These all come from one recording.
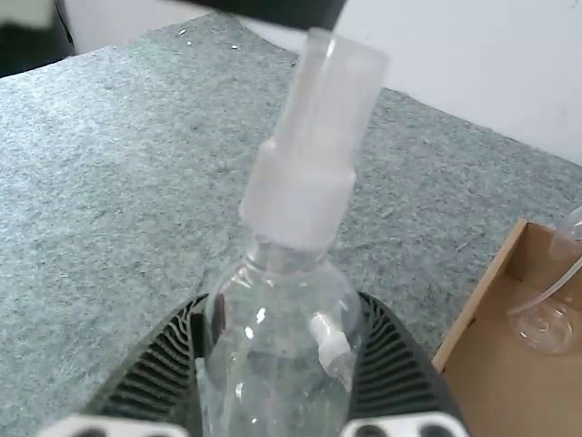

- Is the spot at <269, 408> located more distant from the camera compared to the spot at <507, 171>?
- no
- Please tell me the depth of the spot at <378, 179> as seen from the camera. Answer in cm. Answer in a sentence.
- The depth is 42.1 cm.
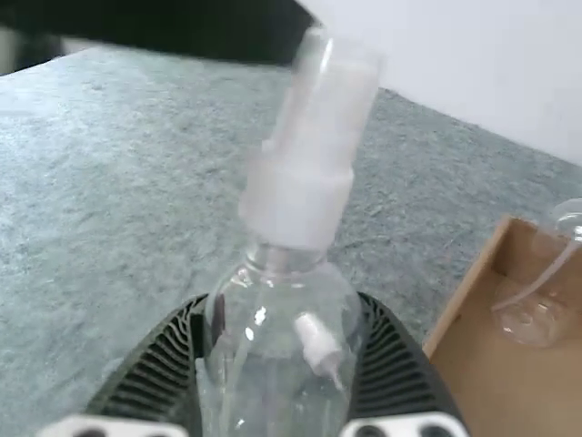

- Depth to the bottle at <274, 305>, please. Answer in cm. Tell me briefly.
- Close to 10.4 cm.
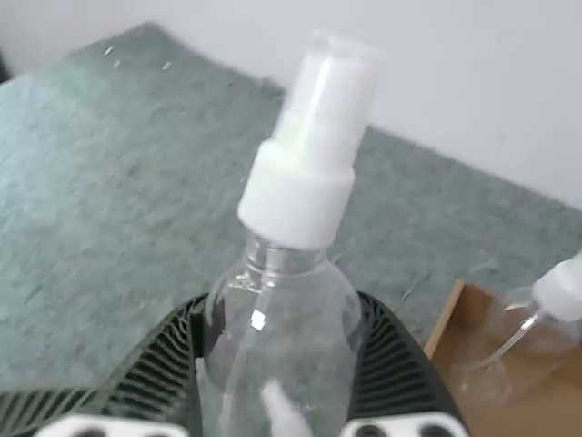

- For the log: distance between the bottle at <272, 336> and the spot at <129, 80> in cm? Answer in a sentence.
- It's about 53.0 cm.
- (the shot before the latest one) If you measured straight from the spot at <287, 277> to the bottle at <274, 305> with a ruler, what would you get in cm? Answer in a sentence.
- I'd say 0.8 cm.
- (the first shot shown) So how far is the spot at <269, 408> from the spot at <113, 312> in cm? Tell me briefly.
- Looks like 20.8 cm.
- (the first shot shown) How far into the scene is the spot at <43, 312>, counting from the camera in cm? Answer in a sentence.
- It's 28.5 cm away.
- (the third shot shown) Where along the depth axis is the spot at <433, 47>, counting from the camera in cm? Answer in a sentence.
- I'd estimate 40.1 cm.
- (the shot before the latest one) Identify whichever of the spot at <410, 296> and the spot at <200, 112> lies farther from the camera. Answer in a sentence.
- The spot at <200, 112> is deeper.
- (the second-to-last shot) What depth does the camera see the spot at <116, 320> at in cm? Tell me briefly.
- Roughly 25.5 cm.
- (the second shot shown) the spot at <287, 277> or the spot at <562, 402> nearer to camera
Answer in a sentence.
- The spot at <287, 277> is in front.
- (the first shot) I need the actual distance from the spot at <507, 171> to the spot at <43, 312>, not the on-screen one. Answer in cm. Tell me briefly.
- Estimated: 44.1 cm.
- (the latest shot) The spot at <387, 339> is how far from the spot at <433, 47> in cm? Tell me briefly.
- 37.2 cm
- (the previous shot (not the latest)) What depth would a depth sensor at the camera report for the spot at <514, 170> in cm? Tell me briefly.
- Roughly 40.5 cm from the viewpoint.
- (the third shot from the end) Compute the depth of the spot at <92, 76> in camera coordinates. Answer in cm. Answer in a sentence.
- It's 51.8 cm away.
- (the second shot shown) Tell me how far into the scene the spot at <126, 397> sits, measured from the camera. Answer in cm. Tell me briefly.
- Roughly 8.4 cm from the viewpoint.
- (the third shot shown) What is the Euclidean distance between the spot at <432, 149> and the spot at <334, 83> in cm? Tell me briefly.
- Around 42.3 cm.
